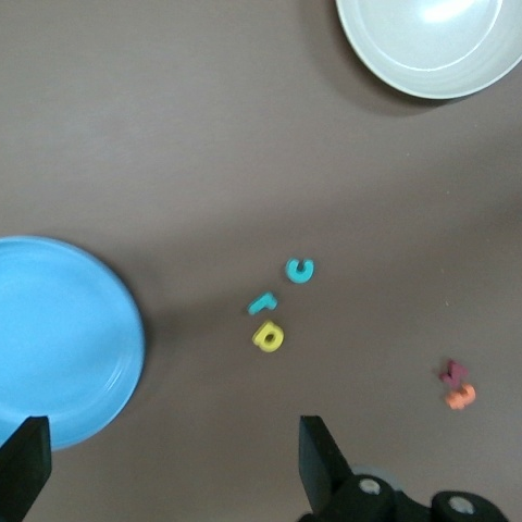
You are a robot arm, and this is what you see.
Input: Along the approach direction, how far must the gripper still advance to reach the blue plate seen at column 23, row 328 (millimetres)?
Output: 213 millimetres.
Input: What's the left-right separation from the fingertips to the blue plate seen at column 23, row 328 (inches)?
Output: Left 5.9 inches.
